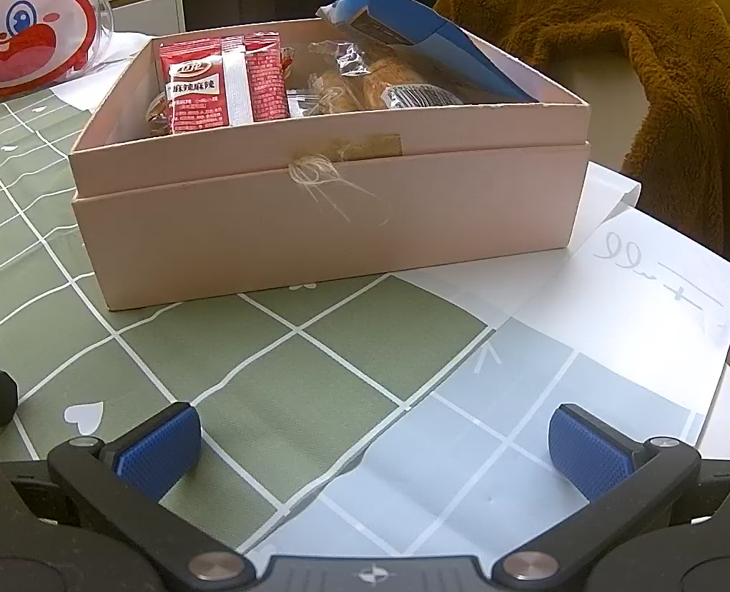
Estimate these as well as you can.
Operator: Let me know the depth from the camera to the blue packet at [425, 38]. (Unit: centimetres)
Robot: 21.9 centimetres
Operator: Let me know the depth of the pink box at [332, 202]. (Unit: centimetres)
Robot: 18.9 centimetres
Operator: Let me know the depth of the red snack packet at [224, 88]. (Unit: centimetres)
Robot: 23.1 centimetres
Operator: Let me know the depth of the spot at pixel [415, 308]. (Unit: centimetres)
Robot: 19.7 centimetres
